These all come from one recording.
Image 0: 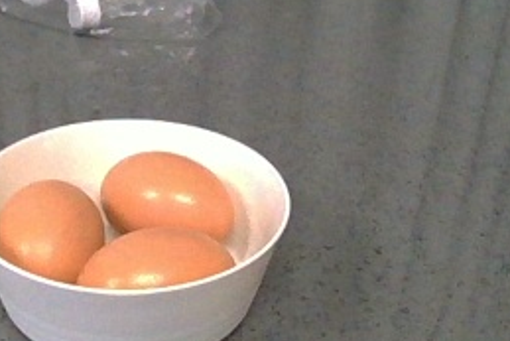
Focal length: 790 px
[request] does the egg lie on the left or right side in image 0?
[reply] Left
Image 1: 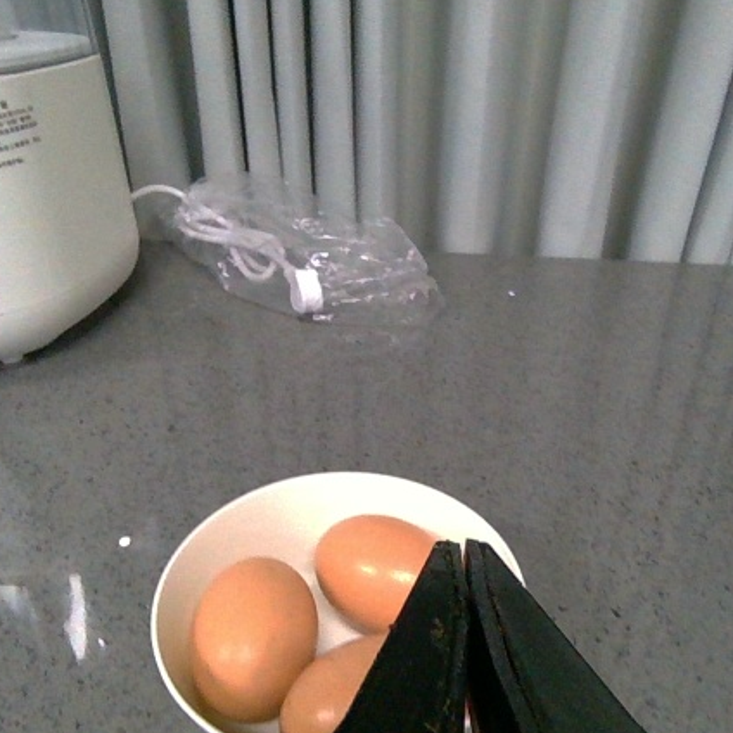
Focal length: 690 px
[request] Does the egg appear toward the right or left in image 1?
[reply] Left
